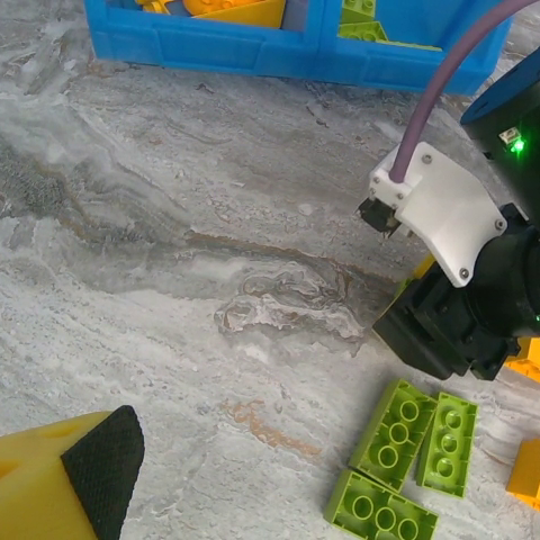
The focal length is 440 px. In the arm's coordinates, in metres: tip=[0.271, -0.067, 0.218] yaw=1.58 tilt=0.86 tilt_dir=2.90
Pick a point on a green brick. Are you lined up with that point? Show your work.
Green brick: pixel (395, 433)
Going straight down, the gripper lands at: (246, 440)
Error right in the picture ≈ 0.095 m
Error up in the picture ≈ 0.005 m
Picture right, in the arm's axes = (cos(yaw), sin(yaw)) = (cos(1.58), sin(1.58)) = (-0.009, 1.000)
Picture up, in the arm's axes = (-sin(yaw), cos(yaw)) = (-1.000, -0.009)
Move = error right × picture right + error up × picture up = 0.095 × (-0.009, 1.000) + 0.005 × (-1.000, -0.009) = (-0.006, 0.095) m
Goal = tip + move = (0.271, -0.067) + (-0.006, 0.095) = (0.265, 0.028) m
Distance to move = √((-0.006)² + 0.095²) = 0.095 m
Lined up (within 0.02 m)? 0.095 ≥ 0.02, so no
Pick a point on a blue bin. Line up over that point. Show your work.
Blue bin: pixel (127, 34)
Going straight down, the gripper lands at: (246, 440)
Error right in the picture ≈ -0.103 m
Error up in the picture ≈ 0.249 m
Picture right, in the arm's axes = (cos(yaw), sin(yaw)) = (cos(1.58), sin(1.58)) = (-0.009, 1.000)
Picture up, in the arm's axes = (-sin(yaw), cos(yaw)) = (-1.000, -0.009)
Move = error right × picture right + error up × picture up = -0.103 × (-0.009, 1.000) + 0.249 × (-1.000, -0.009) = (-0.248, -0.105) m
Goal = tip + move = (0.271, -0.067) + (-0.248, -0.105) = (0.023, -0.172) m
Distance to move = √((-0.248)² + (-0.105)²) = 0.269 m
Lined up before moving (within 0.02 m)? 0.269 ≥ 0.02, so no
